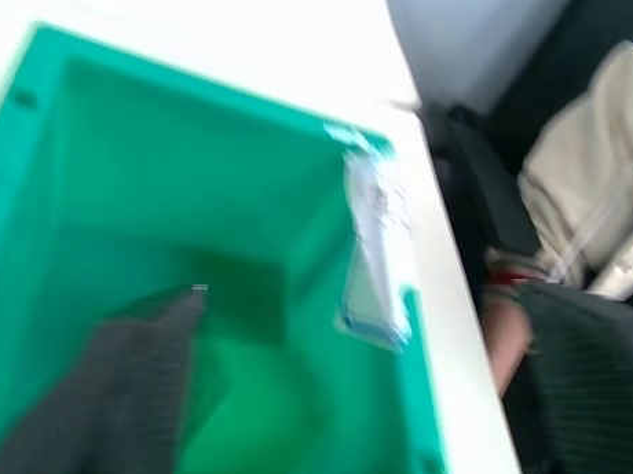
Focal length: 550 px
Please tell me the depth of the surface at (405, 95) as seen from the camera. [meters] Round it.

about 0.46 m

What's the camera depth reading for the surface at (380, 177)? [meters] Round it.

about 0.19 m

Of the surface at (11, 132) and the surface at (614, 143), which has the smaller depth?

the surface at (11, 132)

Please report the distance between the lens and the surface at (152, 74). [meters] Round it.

about 0.19 m

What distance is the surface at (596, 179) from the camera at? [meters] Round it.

about 0.68 m

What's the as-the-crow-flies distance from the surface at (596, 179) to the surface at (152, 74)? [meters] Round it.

about 0.64 m

